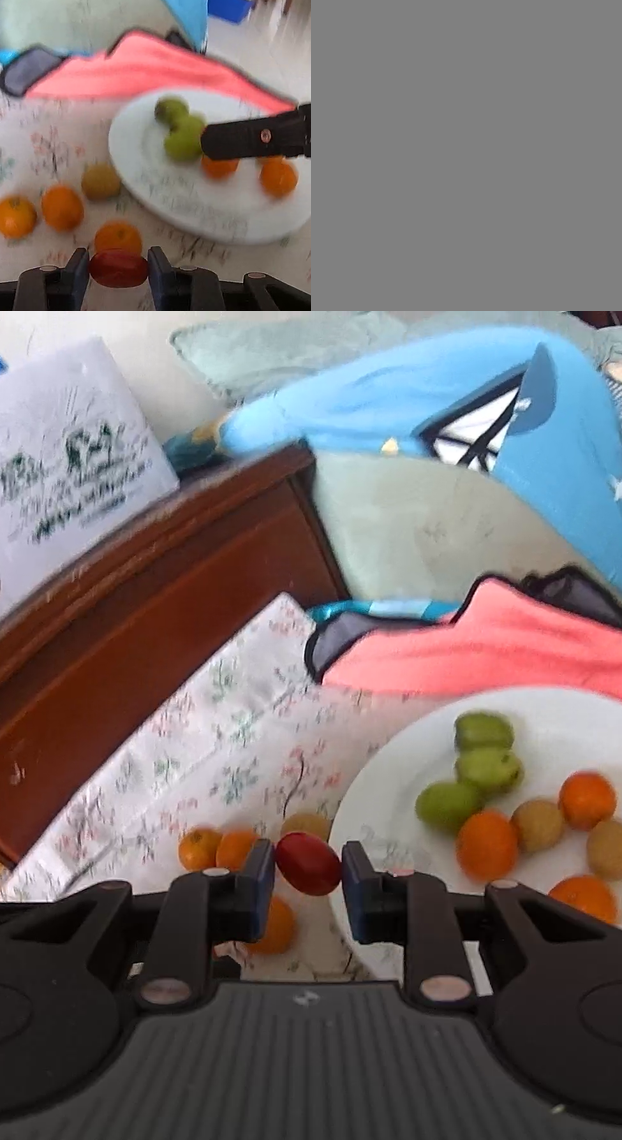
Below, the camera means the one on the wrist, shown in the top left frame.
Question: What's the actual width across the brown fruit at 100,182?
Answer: roughly 2.9 cm

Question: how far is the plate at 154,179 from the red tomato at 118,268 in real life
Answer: Approximately 12.7 cm.

